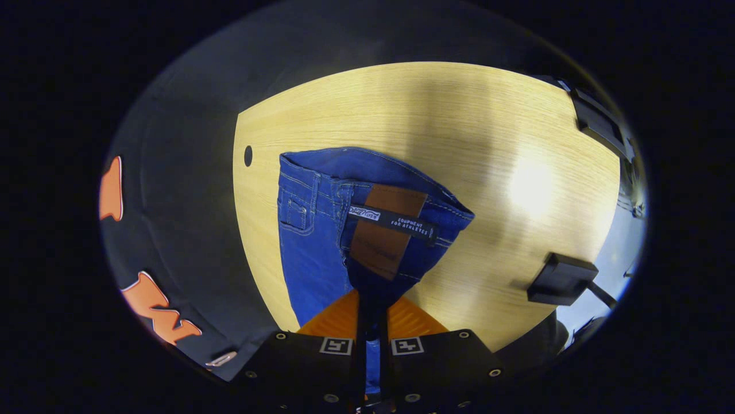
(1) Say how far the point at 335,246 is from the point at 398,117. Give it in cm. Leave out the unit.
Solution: 19.0
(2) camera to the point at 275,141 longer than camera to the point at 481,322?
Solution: Yes
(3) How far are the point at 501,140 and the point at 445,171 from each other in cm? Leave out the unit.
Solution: 6.4
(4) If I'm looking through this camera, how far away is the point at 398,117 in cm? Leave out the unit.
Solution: 15.8
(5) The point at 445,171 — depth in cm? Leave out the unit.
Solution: 15.1
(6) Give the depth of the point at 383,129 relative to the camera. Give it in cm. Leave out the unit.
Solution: 17.1
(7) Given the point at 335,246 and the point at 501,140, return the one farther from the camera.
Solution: point at 335,246
